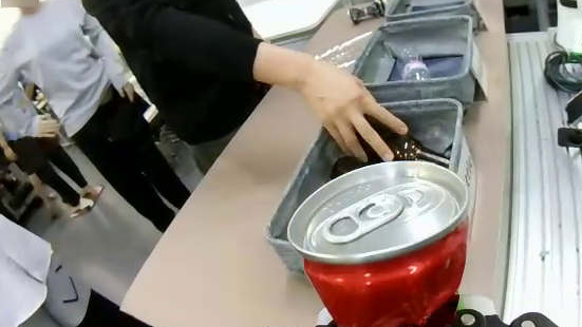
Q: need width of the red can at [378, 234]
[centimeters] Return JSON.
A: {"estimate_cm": 4.4}
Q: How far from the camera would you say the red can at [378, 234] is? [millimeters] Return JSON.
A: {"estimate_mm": 95}
